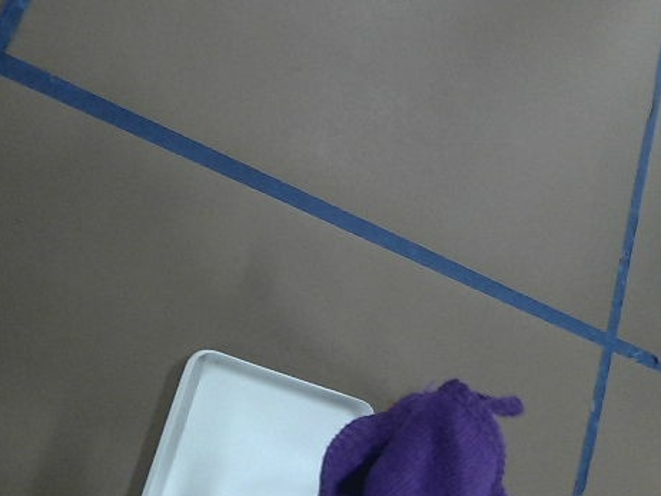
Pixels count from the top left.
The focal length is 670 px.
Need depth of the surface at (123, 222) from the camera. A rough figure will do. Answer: about 12 in
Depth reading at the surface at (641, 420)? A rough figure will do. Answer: about 19 in
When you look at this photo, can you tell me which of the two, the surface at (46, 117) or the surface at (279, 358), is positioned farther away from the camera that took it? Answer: the surface at (279, 358)
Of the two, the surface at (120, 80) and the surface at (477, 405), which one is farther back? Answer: the surface at (120, 80)
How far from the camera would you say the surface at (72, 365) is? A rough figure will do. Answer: about 11 in
